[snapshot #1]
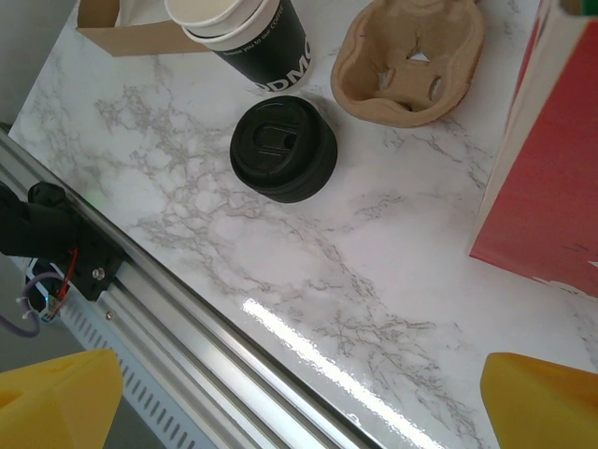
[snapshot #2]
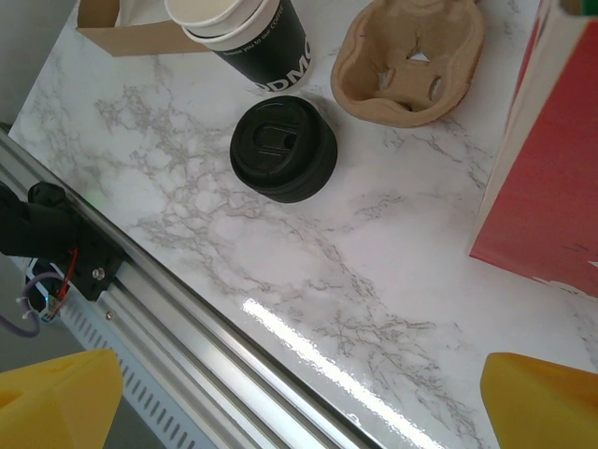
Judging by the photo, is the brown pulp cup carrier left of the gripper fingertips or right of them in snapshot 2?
Right
